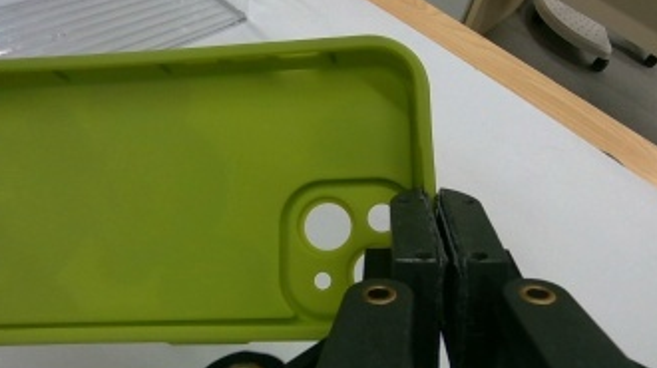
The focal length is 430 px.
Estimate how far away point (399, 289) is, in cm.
6.8
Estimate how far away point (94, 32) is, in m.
0.30
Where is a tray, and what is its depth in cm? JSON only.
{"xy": [178, 168], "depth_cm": 10.3}
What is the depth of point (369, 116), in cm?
10.2
